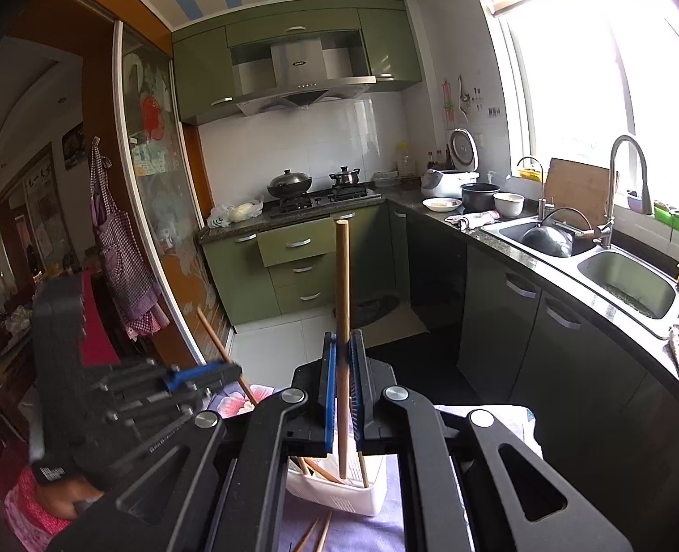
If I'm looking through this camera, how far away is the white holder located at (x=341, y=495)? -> around 236 mm
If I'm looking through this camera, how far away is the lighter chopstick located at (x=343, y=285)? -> around 136 mm
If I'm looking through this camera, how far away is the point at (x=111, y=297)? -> around 1083 mm
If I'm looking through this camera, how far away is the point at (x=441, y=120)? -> around 1687 mm
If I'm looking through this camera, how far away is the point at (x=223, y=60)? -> around 1332 mm
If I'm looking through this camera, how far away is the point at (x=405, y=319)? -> around 1863 mm
